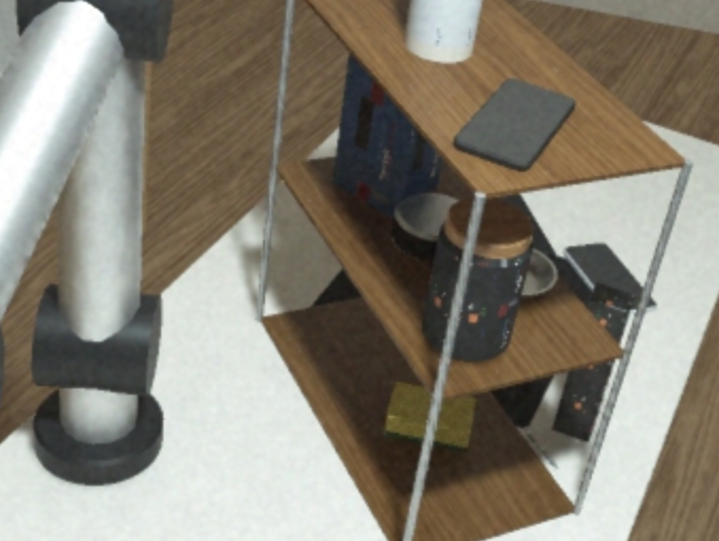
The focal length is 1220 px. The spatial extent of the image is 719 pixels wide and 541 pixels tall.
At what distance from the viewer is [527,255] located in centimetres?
106.8

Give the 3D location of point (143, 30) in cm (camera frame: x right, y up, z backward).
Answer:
(-16.8, 18.7, -95.9)

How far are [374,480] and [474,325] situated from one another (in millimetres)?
276

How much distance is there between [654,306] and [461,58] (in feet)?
1.96

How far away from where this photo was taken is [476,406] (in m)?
1.40

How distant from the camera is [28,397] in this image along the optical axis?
2267 millimetres

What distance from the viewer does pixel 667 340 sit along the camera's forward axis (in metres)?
1.55

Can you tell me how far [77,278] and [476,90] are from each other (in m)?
0.40

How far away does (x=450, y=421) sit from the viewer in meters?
1.33

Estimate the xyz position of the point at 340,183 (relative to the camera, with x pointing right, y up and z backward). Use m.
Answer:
(-0.020, 0.094, -1.327)

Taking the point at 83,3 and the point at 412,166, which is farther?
the point at 412,166

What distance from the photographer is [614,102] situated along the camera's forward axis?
1.10 meters

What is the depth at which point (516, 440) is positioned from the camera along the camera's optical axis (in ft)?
4.47

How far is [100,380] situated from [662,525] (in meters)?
1.33

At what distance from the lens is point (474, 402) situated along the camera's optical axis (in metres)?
1.36

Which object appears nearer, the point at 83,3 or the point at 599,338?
the point at 83,3
